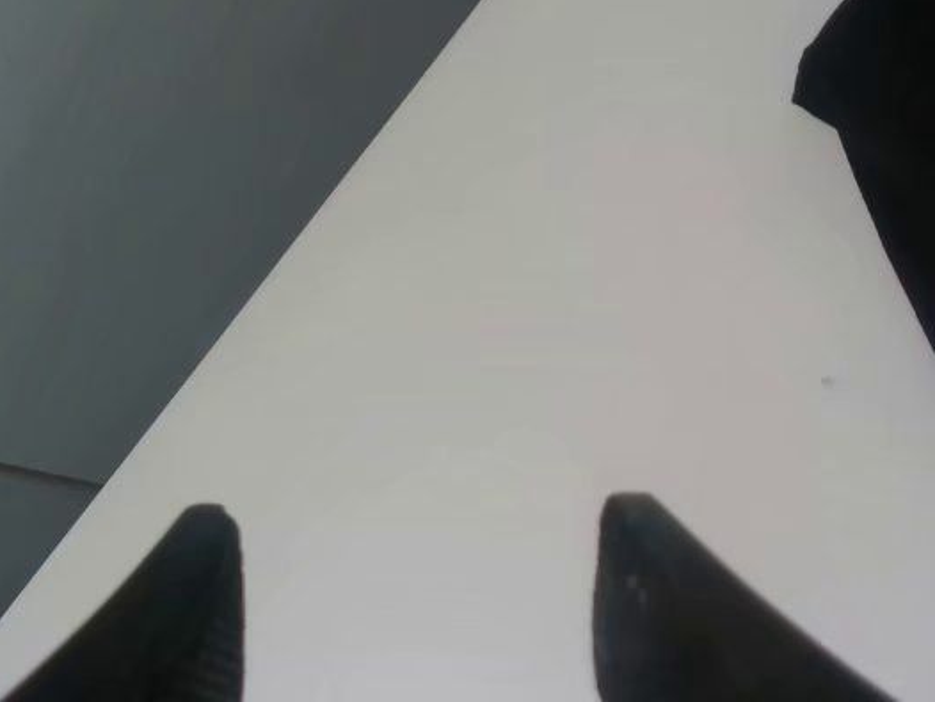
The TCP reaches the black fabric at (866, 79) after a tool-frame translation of 133 mm right, 10 mm up and 197 mm forward.
